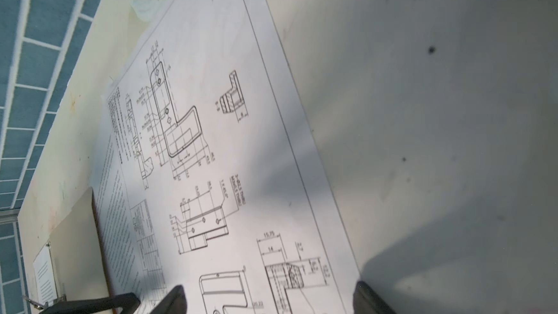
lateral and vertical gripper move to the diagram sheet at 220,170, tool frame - left: 2.7 cm, up: 2.5 cm
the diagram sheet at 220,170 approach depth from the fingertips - 6.3 cm
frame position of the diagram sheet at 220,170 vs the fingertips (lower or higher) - higher
